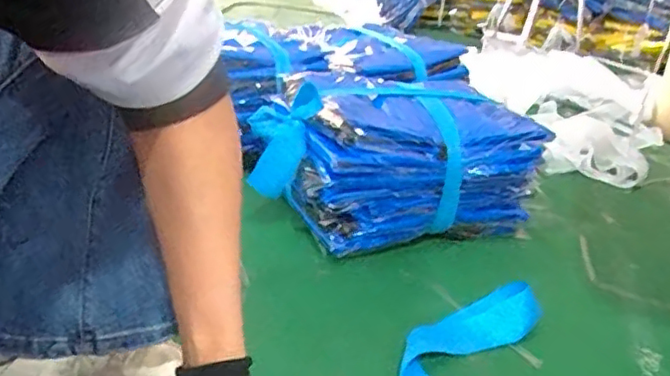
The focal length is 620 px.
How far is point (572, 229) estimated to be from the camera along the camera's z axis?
1.044 metres

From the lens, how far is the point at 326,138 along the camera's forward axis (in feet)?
2.651

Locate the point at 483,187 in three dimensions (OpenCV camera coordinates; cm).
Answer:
(21.5, -0.1, 90.2)

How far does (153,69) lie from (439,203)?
0.594 meters

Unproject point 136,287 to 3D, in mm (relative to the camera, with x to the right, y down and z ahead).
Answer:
(-169, 85, 530)

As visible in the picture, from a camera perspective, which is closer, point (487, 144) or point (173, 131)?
point (173, 131)

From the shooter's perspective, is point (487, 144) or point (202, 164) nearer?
point (202, 164)

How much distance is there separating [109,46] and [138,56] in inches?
0.62

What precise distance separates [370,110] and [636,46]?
146.6 centimetres

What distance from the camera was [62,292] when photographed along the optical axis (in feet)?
1.720

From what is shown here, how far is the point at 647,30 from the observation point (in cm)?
201.1

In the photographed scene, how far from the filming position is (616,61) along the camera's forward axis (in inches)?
79.11

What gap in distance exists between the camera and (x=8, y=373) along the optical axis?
21.25 inches

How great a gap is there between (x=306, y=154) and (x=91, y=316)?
1.246 feet

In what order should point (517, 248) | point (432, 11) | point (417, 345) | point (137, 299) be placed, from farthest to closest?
point (432, 11) > point (517, 248) > point (417, 345) > point (137, 299)

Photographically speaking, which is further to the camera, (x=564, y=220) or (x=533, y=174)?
(x=564, y=220)

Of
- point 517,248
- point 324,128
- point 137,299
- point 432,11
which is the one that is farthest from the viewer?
point 432,11

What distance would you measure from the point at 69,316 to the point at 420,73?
73.3 cm

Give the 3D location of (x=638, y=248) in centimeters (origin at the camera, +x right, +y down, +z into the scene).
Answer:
(51.0, 10.2, 104.5)

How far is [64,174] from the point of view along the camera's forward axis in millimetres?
497

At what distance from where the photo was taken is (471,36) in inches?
86.52

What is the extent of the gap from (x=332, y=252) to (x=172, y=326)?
34.5 centimetres

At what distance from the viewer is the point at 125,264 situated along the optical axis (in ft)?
1.733
